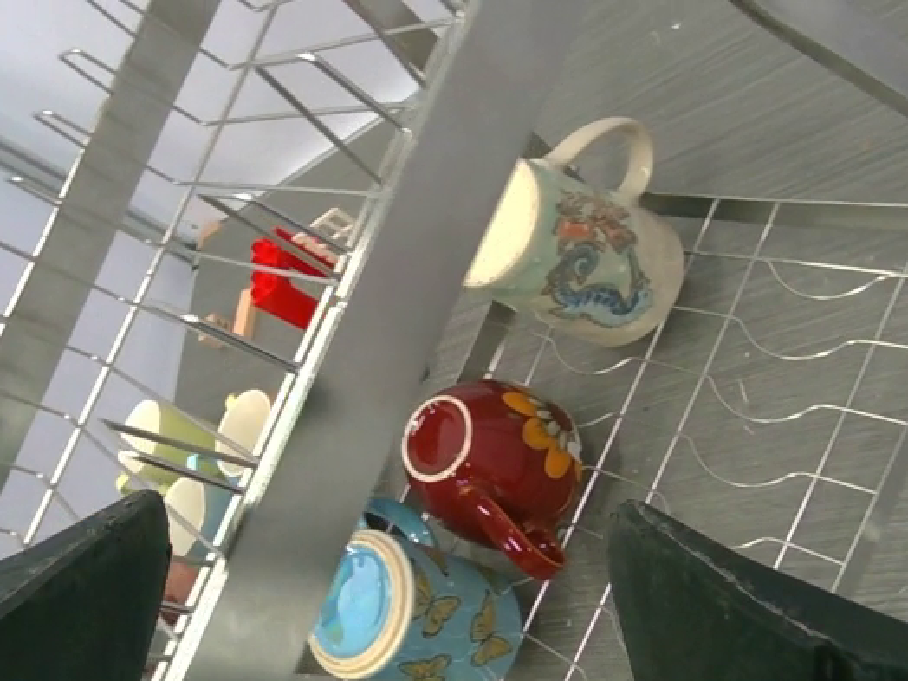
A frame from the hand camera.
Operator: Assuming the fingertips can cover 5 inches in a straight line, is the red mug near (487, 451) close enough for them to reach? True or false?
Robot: False
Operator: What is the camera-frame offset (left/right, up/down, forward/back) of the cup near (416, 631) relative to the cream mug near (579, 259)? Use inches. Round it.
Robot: 4 inches left, 8 inches down, 0 inches back
